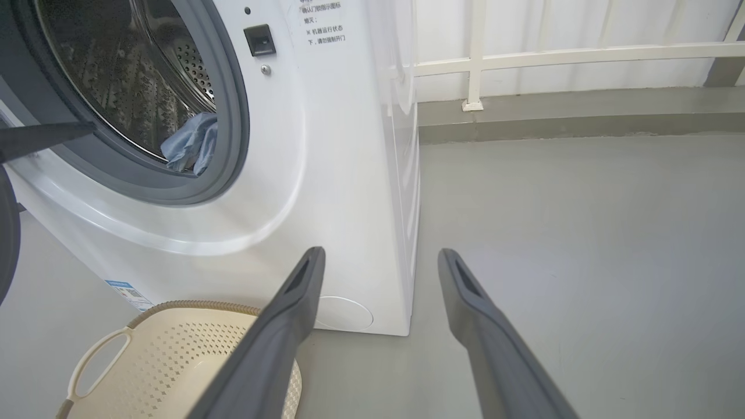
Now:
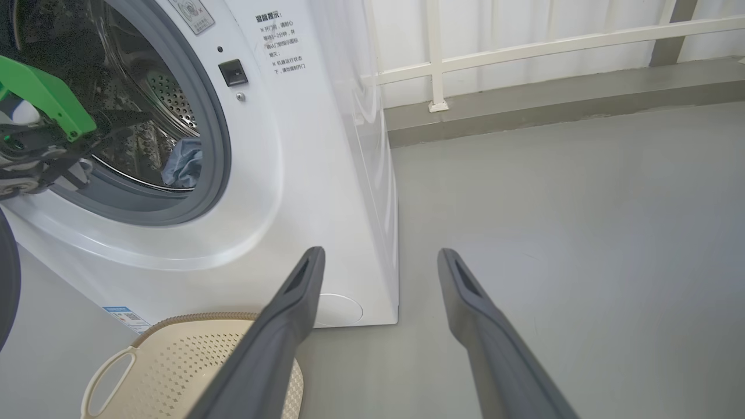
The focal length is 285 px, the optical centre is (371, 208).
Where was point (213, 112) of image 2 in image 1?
[233, 84]
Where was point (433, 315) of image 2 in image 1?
[447, 332]
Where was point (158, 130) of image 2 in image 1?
[180, 102]
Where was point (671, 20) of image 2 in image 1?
[739, 37]
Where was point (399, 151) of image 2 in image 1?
[426, 148]
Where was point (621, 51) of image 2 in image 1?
[676, 66]
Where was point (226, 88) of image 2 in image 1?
[250, 58]
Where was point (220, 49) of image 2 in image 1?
[247, 10]
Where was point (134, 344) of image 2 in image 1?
[130, 325]
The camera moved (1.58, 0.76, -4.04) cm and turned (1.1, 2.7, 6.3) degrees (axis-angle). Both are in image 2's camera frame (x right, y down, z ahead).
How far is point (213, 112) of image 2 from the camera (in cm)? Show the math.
Match in image 1: (233, 84)
Lens distortion: small
Without the rotation = (233, 84) rotated by (-1.1, -2.7, -6.3) degrees = (204, 104)
Disparity in x = 204 - 213 = -9 px, too small to triangulate
Depth ~ 29.1 cm
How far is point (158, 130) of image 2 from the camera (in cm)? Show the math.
Match in image 1: (180, 102)
Lens distortion: small
Without the rotation = (180, 102) rotated by (-1.1, -2.7, -6.3) degrees = (151, 128)
Disparity in x = 151 - 158 = -7 px, too small to triangulate
Depth ~ 60.6 cm
